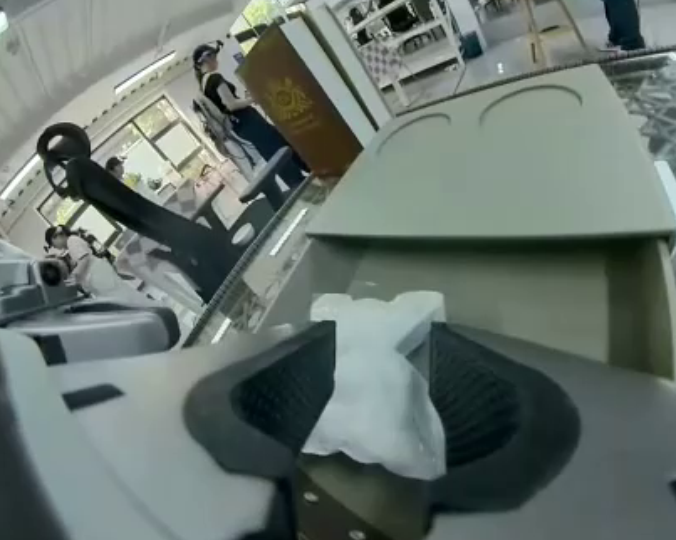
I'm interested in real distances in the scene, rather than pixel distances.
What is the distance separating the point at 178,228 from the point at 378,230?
2.511ft

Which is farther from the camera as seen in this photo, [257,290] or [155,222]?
[155,222]

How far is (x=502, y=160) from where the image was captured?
0.12m

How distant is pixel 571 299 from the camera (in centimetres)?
9.9

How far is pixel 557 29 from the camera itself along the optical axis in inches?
31.19

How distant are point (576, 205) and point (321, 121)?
30.3 centimetres

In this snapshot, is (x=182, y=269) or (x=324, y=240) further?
(x=182, y=269)

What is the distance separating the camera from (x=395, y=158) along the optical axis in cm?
20.3

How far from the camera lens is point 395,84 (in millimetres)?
1903

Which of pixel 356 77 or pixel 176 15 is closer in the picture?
pixel 356 77

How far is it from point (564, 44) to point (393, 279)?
2795mm

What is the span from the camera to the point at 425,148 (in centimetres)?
18.2

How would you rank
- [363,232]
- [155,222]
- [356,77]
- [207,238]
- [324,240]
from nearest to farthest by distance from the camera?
[363,232] < [324,240] < [356,77] < [155,222] < [207,238]

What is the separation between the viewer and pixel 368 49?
1618 mm

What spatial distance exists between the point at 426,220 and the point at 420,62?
3246 millimetres

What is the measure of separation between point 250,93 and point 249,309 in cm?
31.6

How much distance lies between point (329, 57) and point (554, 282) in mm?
328

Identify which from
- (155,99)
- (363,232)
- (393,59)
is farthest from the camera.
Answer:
(155,99)

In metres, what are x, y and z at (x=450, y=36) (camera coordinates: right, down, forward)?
(1.112, -2.390, 1.721)

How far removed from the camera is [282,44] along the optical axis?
21.3cm

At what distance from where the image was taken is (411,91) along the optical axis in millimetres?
2291

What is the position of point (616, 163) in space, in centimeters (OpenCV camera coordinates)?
(13.3, -4.2, 7.0)

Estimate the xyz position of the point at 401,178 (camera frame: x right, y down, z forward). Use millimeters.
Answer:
(48, -68, 178)
